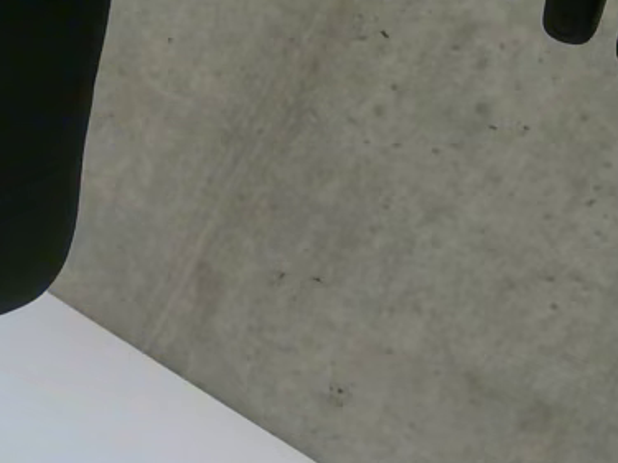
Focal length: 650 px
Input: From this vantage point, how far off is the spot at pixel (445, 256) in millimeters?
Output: 650 mm
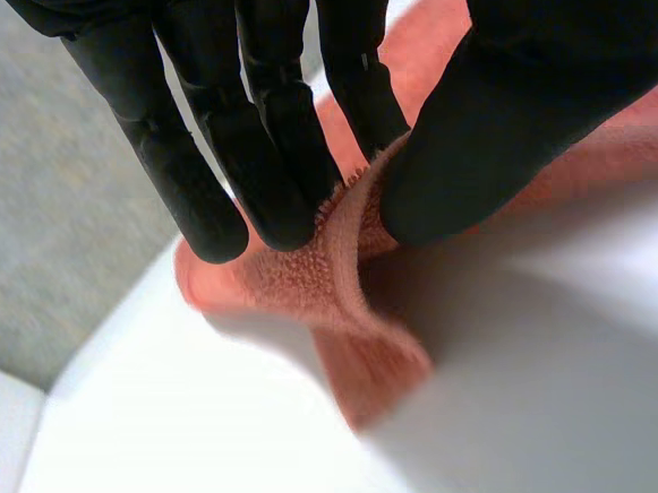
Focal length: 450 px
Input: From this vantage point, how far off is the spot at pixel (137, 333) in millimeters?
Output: 462 mm
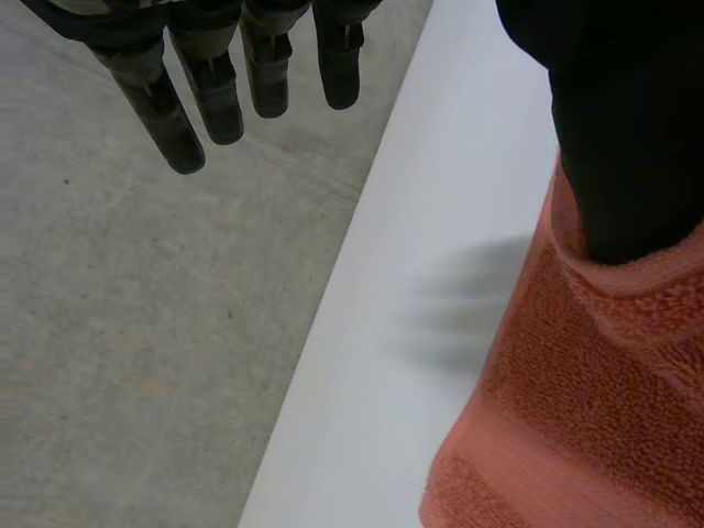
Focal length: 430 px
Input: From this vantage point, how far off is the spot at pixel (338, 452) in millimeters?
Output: 344 mm
